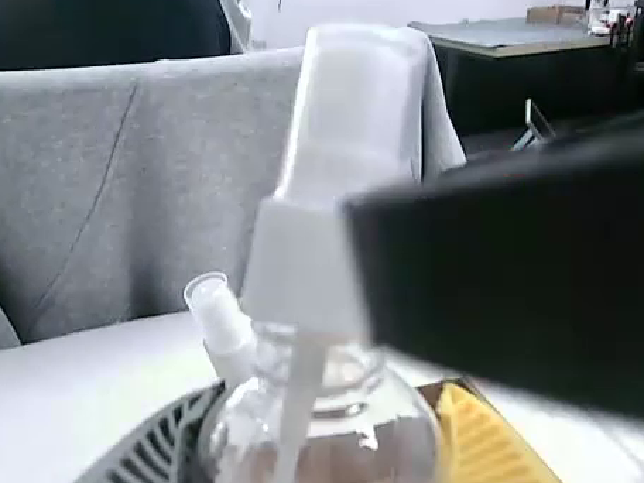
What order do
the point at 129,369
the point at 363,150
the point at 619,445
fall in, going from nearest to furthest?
1. the point at 363,150
2. the point at 619,445
3. the point at 129,369

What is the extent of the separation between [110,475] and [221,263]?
45.6 centimetres

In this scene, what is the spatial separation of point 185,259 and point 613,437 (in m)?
0.341

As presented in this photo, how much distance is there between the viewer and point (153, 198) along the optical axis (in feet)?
1.662

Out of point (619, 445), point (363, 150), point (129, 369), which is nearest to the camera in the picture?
point (363, 150)

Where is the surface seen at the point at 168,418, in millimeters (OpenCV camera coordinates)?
(-25, 29, 103)

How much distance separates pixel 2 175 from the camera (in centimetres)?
47.9

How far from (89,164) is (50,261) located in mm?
89

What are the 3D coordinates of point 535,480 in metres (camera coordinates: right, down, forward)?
(0.030, 0.034, 0.091)

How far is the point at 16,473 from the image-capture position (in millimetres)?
363

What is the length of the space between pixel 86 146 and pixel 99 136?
0.041 ft

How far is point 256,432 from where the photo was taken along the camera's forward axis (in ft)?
0.308

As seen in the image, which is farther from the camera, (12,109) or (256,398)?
(12,109)

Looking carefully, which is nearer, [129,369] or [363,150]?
[363,150]

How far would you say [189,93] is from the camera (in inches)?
18.98

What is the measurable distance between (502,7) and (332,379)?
269.6 cm

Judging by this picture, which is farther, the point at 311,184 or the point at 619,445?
the point at 619,445

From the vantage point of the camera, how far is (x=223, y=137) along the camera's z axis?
0.503 metres

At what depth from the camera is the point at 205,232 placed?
52.8cm

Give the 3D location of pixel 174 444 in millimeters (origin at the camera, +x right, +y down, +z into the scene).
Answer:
(-23, 32, 98)

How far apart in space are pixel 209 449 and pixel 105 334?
1.381ft

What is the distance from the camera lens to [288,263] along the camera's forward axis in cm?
8.6

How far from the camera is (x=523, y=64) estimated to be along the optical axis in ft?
6.245
